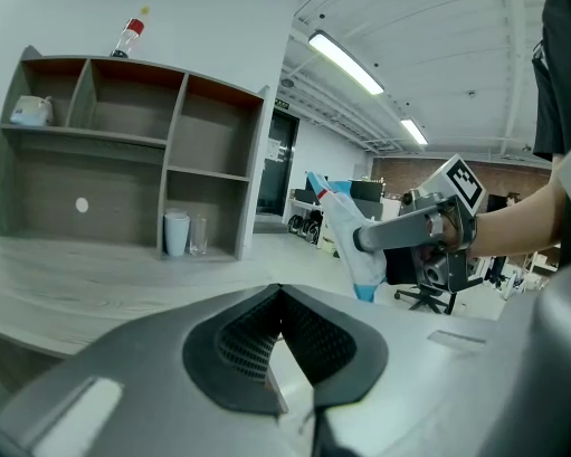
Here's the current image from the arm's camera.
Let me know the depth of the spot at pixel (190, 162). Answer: 49.8 centimetres
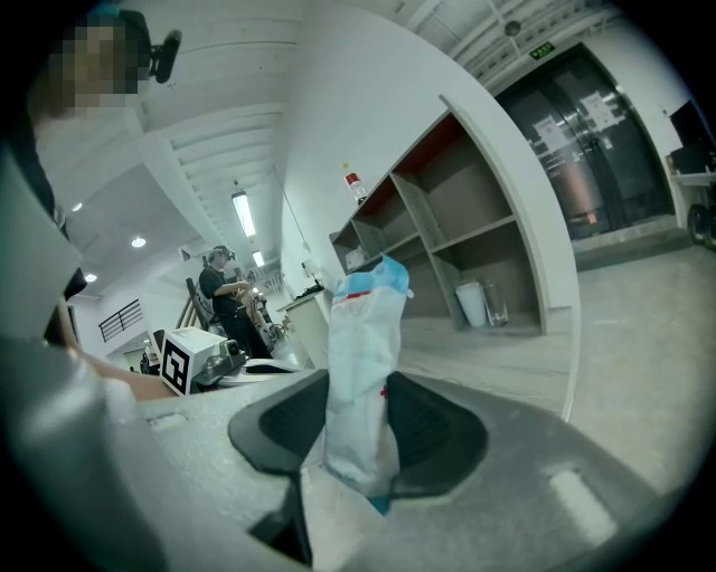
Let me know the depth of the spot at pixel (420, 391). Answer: 7.3 centimetres
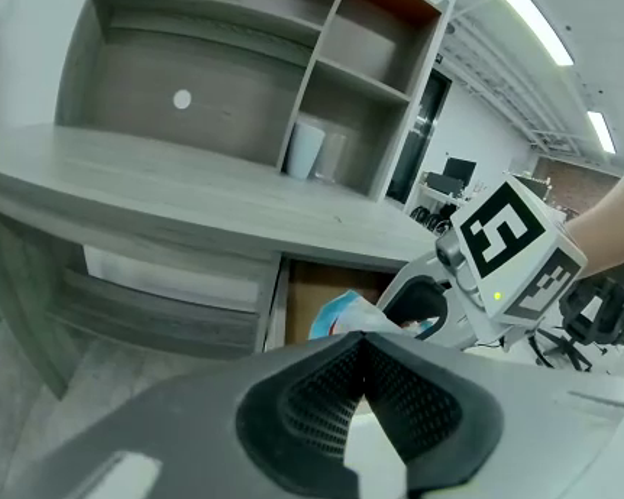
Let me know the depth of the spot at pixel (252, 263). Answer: 26.8 centimetres
